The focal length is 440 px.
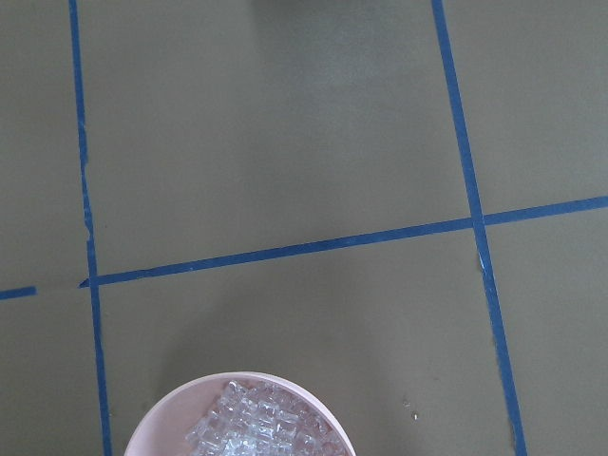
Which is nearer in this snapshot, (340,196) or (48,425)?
(340,196)

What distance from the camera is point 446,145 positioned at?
0.43 m

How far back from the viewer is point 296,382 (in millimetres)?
432

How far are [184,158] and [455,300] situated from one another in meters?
0.31

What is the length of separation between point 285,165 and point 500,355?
27.5 centimetres

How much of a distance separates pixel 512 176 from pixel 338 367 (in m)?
0.25

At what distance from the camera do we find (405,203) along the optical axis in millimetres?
430

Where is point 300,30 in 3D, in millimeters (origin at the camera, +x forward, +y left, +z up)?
(465, 5, 207)

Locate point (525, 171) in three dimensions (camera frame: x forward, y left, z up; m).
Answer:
(0.413, -0.208, 0.052)

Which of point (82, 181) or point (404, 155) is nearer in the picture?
point (404, 155)

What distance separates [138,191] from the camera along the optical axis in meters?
0.48

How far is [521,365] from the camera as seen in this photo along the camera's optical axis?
39.9cm

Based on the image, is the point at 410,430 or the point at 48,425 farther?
the point at 48,425

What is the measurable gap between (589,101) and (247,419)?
0.43 m

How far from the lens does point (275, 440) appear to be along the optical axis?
38.2 centimetres

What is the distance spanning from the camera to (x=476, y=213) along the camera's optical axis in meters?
0.42

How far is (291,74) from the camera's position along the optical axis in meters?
0.46

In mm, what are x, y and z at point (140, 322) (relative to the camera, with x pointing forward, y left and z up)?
(467, 176, -102)

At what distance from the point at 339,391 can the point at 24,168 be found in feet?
1.42

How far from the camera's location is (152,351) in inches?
18.18

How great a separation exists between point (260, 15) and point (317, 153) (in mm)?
167
